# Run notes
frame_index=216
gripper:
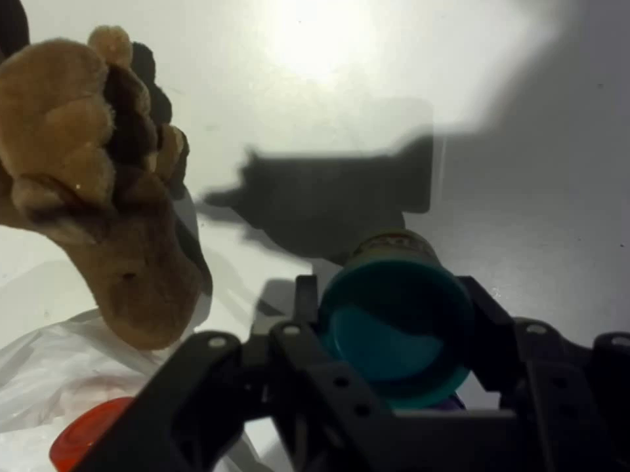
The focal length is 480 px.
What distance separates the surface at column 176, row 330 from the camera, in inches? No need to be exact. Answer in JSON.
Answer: {"result_in": 8}
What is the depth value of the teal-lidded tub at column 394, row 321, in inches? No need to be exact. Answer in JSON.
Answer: {"result_in": 6}
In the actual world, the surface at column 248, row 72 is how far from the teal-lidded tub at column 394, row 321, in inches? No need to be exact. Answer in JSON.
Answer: {"result_in": 5}
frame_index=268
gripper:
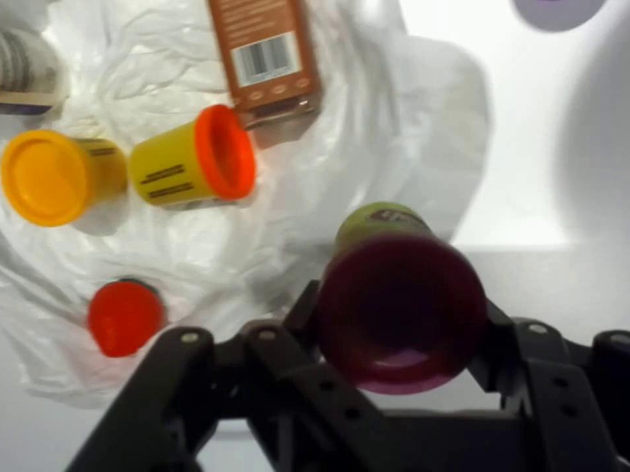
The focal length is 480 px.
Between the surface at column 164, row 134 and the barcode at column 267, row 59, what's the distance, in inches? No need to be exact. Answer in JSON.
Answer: {"result_in": 3}
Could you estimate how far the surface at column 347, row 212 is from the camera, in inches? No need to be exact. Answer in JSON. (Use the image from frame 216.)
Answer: {"result_in": 9}
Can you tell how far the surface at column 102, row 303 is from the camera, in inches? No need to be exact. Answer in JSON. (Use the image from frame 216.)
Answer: {"result_in": 7}
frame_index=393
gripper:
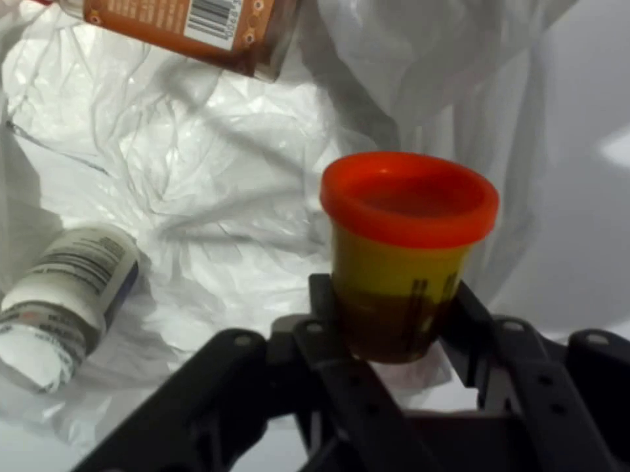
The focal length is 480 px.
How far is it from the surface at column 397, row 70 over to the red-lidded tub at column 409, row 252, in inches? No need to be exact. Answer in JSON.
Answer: {"result_in": 4}
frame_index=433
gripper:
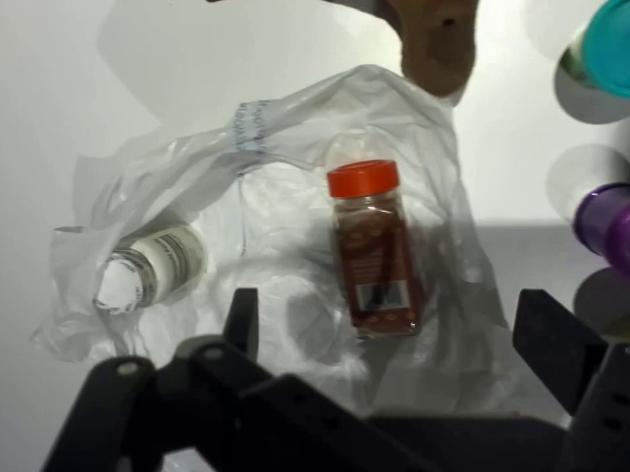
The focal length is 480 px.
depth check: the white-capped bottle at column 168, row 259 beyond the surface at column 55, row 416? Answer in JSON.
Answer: {"result": false}
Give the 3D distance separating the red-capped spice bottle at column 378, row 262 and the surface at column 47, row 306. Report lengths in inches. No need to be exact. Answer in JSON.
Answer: {"result_in": 12}
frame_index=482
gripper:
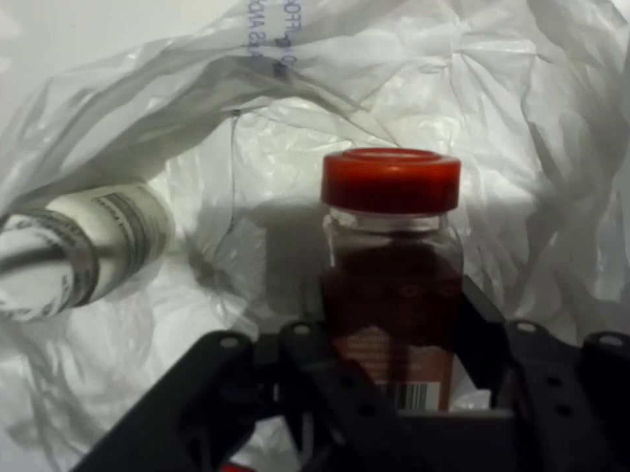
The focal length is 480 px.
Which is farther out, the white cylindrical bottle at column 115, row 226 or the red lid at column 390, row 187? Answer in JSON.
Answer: {"result": "white cylindrical bottle"}
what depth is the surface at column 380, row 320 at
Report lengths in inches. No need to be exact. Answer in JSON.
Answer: {"result_in": 6}
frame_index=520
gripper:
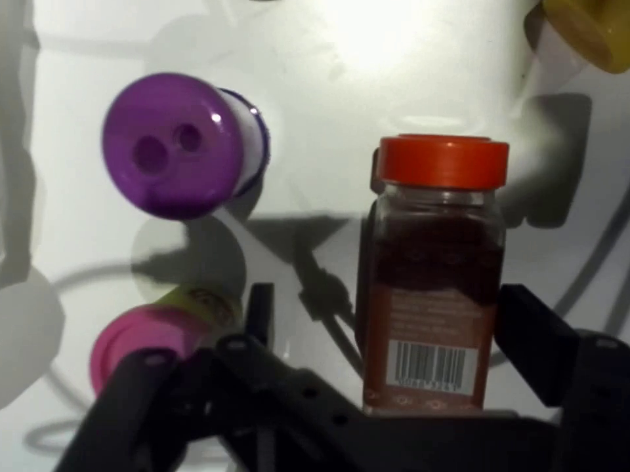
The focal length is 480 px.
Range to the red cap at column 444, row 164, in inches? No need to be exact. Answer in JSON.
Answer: {"result_in": 6}
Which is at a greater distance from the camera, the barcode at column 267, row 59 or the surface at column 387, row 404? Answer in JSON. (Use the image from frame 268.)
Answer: {"result": "surface at column 387, row 404"}
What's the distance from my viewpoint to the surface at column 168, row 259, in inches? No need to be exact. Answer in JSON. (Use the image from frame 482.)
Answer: {"result_in": 10}
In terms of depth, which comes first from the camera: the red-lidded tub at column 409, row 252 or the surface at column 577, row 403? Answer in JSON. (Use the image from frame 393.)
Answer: {"result": "surface at column 577, row 403"}
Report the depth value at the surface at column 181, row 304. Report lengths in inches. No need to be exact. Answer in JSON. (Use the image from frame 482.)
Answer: {"result_in": 10}
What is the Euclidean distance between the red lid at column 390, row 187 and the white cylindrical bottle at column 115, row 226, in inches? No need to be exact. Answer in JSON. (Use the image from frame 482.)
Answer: {"result_in": 4}
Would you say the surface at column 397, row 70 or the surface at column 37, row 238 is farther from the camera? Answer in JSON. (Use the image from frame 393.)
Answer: {"result": "surface at column 37, row 238"}
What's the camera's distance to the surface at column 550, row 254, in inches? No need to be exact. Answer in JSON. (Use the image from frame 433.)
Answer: {"result_in": 12}
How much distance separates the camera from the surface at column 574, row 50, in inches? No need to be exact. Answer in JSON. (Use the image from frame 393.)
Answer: {"result_in": 9}
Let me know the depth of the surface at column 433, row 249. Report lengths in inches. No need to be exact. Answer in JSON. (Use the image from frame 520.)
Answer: {"result_in": 6}
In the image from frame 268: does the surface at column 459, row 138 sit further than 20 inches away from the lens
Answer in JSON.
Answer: {"result": false}
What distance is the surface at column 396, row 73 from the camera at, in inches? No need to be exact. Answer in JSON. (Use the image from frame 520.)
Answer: {"result_in": 7}
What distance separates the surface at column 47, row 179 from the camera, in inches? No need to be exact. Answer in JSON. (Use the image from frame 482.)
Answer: {"result_in": 7}
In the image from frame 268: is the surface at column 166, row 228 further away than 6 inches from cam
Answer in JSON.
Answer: {"result": true}
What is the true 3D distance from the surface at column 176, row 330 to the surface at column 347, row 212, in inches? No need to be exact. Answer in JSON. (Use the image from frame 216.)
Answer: {"result_in": 4}
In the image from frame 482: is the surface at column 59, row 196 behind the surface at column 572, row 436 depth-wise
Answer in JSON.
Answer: {"result": true}
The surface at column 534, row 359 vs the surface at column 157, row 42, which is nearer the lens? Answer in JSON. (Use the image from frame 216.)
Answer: {"result": "surface at column 534, row 359"}
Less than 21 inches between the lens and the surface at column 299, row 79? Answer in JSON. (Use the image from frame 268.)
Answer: {"result": true}
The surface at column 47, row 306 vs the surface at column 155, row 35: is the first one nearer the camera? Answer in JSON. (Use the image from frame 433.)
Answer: {"result": false}
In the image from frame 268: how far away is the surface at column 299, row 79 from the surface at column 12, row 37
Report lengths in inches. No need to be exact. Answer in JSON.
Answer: {"result_in": 6}
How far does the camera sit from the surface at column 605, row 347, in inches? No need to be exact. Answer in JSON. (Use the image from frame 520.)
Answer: {"result_in": 5}
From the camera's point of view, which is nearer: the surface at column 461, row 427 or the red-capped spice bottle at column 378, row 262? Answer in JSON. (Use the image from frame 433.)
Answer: {"result": "surface at column 461, row 427"}
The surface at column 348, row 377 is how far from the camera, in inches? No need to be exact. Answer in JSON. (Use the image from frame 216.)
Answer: {"result_in": 4}
